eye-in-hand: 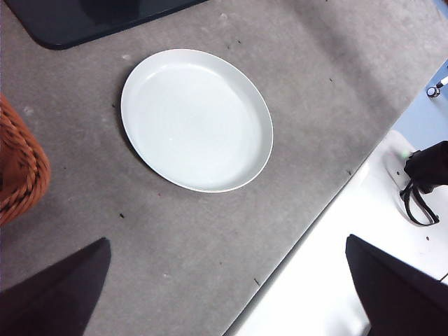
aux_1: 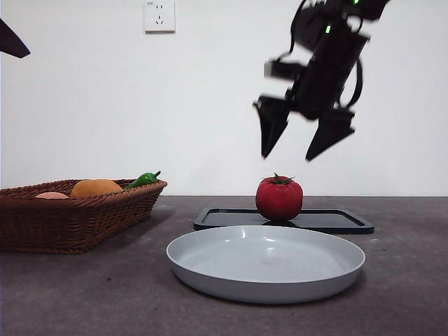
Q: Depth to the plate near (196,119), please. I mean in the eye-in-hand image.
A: 0.386m
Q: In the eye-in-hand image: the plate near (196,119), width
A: 0.188m
